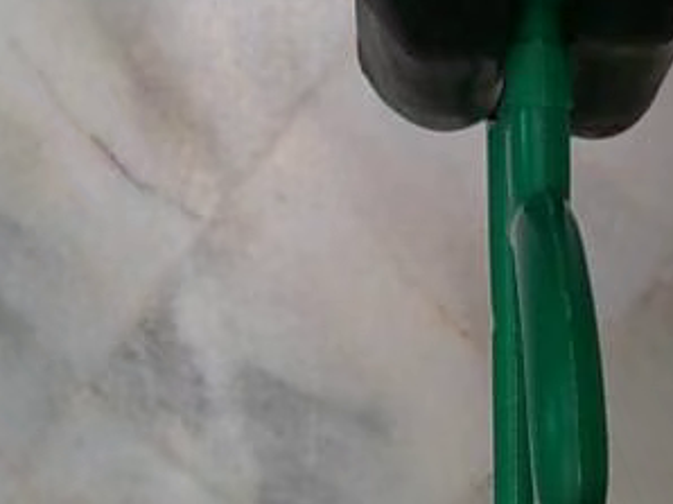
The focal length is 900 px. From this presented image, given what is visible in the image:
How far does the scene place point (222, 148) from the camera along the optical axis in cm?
64.6

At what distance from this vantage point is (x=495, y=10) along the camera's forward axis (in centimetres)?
6.8

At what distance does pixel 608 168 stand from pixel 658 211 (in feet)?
0.15

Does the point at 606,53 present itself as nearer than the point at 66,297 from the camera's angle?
Yes

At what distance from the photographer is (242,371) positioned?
0.67m

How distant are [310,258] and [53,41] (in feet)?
0.77

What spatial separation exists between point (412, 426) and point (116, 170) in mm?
278

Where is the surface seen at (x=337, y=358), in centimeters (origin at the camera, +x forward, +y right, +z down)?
(65.8, 0.3, 7.5)

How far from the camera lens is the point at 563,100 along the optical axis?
0.238 feet

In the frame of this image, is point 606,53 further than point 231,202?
No

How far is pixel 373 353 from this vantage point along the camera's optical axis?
653 millimetres

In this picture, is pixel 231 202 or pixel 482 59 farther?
pixel 231 202

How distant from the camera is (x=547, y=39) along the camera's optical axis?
0.07m

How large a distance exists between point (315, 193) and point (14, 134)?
21.7 cm

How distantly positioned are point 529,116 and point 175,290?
612mm

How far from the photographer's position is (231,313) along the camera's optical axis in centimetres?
66.5

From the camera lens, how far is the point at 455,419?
651 mm

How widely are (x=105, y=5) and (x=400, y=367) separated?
326 mm

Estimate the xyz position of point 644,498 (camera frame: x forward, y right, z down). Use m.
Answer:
(0.637, 0.223, 0.179)

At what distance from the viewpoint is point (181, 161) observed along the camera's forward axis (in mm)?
653

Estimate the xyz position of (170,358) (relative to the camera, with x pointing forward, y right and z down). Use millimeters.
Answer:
(679, -116, 76)
